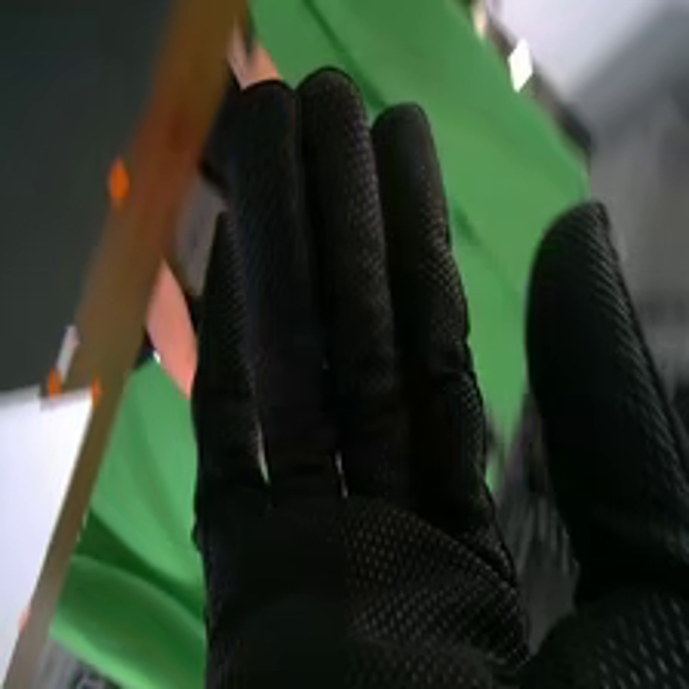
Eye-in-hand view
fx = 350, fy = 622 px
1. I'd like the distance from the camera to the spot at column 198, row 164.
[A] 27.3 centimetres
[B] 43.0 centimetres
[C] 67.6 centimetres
[B] 43.0 centimetres
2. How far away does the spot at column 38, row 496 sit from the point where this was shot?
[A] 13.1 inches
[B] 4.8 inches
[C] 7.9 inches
[A] 13.1 inches
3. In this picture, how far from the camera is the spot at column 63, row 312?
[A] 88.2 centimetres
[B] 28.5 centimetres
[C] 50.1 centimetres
[B] 28.5 centimetres
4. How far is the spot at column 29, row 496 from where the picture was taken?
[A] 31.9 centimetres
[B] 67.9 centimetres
[A] 31.9 centimetres
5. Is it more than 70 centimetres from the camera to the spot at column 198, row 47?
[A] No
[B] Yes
[A] No
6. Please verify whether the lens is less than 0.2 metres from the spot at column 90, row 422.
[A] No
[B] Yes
[A] No
